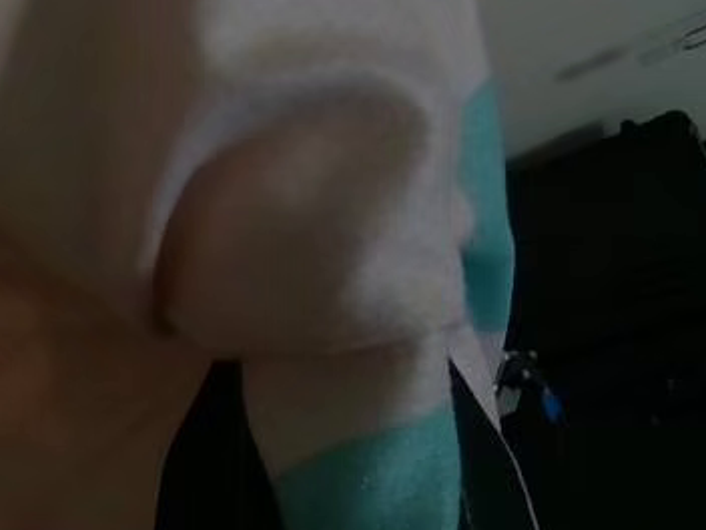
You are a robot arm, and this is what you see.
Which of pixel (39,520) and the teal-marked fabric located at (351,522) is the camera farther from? pixel (39,520)
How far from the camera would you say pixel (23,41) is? 6.7 centimeters
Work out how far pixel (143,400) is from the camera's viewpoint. 9.7 centimeters
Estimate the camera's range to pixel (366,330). 7.0 centimeters
